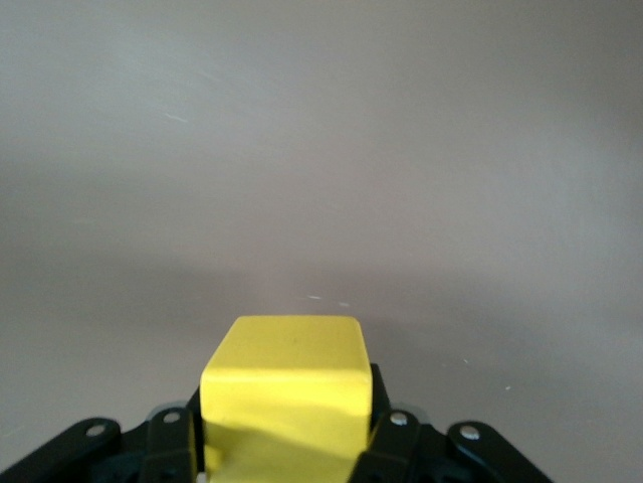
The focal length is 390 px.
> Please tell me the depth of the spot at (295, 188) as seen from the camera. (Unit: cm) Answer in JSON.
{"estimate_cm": 26.4}
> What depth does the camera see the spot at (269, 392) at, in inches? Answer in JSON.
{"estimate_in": 4.5}
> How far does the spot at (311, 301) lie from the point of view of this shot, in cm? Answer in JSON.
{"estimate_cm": 27.5}
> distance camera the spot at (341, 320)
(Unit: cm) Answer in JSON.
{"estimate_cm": 15.8}
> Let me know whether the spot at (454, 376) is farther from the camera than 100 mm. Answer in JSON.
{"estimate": true}
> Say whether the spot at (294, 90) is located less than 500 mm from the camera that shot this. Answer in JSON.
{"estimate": true}
